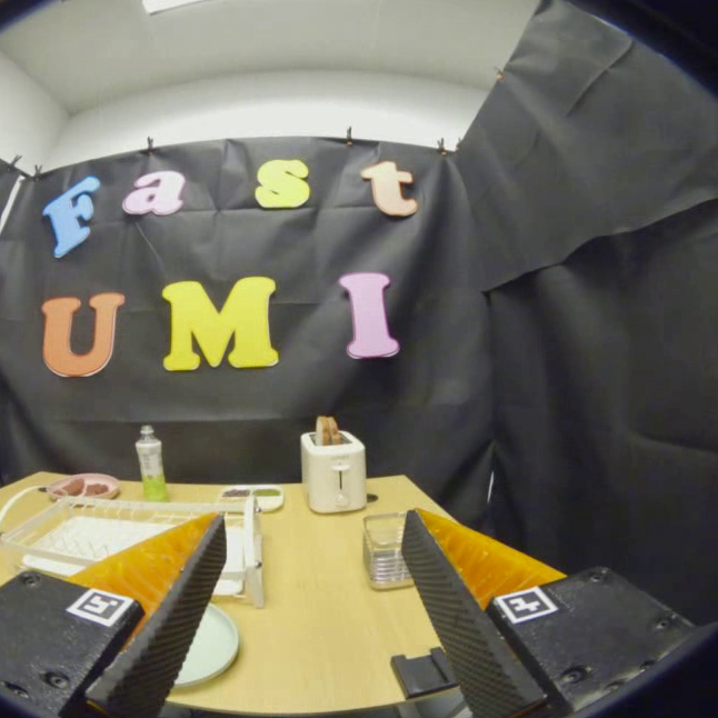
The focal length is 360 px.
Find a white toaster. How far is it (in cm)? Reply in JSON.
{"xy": [333, 471], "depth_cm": 72.4}
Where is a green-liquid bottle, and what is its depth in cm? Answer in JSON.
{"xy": [149, 464], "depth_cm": 75.0}
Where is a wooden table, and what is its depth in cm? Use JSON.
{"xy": [319, 636], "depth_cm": 30.6}
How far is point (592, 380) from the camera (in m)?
0.643
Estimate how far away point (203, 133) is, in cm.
111.5
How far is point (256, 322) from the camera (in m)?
1.088
